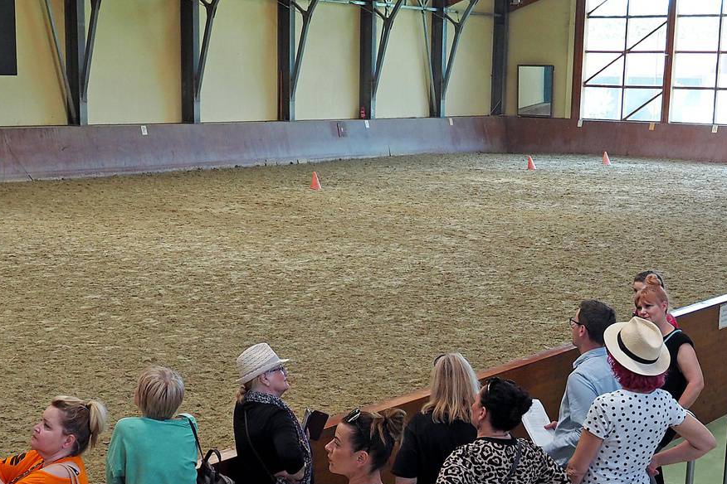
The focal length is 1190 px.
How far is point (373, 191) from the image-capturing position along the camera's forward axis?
55.0 feet

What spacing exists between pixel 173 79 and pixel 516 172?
19.8 ft

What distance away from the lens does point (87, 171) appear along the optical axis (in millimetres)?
18203

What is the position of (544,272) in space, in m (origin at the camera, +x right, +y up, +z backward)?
(1.56, -0.27, -10.34)

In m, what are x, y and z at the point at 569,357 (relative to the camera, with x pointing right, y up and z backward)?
(1.16, -0.65, -6.66)

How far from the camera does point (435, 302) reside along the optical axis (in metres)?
8.90

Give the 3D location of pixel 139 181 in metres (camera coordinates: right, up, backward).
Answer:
(-3.26, 0.86, -17.63)

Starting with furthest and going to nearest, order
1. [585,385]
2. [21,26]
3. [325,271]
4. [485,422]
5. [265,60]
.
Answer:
[265,60] → [21,26] → [325,271] → [585,385] → [485,422]

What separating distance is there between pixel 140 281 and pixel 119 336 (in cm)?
195

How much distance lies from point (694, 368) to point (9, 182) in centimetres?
1320

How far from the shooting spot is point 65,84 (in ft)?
62.1

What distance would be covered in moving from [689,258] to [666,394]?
24.2 feet

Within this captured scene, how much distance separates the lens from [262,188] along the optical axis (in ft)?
55.6

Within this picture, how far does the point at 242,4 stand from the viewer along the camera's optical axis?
71.1ft

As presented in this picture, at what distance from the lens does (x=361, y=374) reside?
6.69 m

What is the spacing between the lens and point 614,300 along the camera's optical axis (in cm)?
913

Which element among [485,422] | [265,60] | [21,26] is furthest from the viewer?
[265,60]

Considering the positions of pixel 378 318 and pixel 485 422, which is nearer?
pixel 485 422

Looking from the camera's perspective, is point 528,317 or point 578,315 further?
point 528,317

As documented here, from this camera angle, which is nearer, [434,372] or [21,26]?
[434,372]

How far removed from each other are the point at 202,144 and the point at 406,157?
4.77 metres

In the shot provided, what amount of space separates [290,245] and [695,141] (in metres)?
15.4

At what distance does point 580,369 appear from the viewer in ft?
15.4
